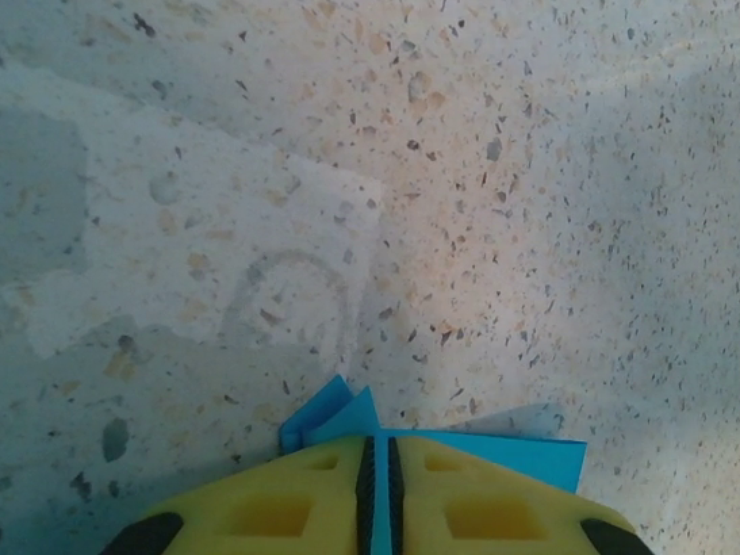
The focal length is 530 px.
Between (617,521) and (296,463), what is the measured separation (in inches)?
1.70

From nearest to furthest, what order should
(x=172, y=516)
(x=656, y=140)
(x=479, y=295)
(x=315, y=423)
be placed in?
1. (x=172, y=516)
2. (x=315, y=423)
3. (x=479, y=295)
4. (x=656, y=140)

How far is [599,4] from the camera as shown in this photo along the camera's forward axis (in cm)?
12.5

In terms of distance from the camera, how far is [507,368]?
120mm

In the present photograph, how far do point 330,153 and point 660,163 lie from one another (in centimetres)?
11.6

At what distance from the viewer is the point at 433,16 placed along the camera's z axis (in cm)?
9.4

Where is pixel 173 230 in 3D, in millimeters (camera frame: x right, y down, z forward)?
(-27, -6, 72)

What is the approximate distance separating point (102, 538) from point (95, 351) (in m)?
0.03

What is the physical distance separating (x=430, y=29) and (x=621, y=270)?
0.294 ft

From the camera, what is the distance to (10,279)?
2.40 inches

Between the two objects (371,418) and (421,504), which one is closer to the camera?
(421,504)

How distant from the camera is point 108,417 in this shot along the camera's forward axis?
0.07 m

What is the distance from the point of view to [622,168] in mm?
140

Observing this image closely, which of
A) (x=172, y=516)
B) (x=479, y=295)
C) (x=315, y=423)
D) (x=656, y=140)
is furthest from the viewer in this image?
(x=656, y=140)

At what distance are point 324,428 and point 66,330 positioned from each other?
1.66 inches

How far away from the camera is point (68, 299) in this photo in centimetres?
6.5

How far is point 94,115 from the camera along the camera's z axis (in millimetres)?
64

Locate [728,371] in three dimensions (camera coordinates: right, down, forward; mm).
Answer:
(143, 37, 208)

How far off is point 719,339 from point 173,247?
0.20m

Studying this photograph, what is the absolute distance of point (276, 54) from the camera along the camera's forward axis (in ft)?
0.25

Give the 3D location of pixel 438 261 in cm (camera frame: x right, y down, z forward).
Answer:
(1.3, -0.3, 10.3)

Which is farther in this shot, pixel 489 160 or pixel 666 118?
pixel 666 118

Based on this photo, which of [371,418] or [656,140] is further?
[656,140]
